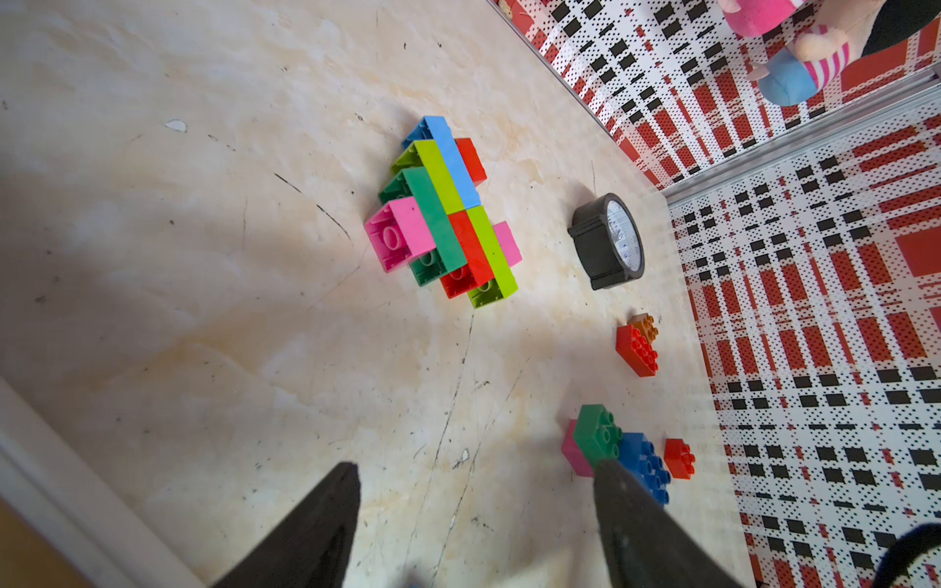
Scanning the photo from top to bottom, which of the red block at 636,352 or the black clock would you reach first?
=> the black clock
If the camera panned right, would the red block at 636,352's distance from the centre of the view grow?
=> no
